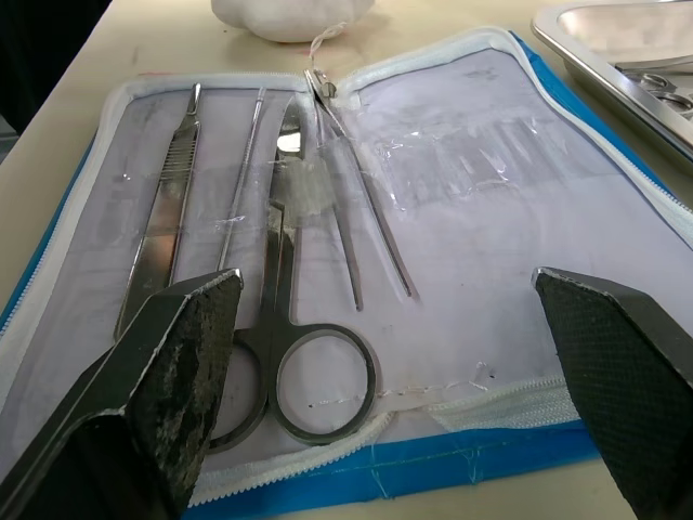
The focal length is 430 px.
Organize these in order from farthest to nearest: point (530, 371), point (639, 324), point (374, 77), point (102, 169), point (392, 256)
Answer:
point (374, 77), point (102, 169), point (392, 256), point (530, 371), point (639, 324)

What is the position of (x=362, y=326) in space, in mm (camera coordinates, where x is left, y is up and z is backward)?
(-4, -16, -99)

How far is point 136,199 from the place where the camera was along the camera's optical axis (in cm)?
12.4

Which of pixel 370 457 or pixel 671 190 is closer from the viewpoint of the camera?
pixel 370 457

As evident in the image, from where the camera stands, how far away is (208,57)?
19.4 cm

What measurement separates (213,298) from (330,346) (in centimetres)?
2.8

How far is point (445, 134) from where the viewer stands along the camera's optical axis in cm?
14.1

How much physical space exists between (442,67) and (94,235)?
0.14m

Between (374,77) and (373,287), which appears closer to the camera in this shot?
(373,287)

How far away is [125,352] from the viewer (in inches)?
2.40

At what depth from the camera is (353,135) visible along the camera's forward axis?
14.5cm

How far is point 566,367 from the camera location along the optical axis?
0.274ft

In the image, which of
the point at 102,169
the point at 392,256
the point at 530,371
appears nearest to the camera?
the point at 530,371

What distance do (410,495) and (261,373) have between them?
1.50 inches

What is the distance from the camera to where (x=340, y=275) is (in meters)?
0.11

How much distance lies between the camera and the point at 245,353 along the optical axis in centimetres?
9.6

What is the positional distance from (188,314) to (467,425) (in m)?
0.06

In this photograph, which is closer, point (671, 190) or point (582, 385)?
point (582, 385)

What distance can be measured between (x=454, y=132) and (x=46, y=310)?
127mm

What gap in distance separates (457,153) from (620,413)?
88mm

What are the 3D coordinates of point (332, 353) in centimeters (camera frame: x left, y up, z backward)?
(0.3, -2.2, -9.5)

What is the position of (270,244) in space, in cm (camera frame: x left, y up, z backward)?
(2.1, 0.3, -11.4)

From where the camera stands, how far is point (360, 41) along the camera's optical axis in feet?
0.66
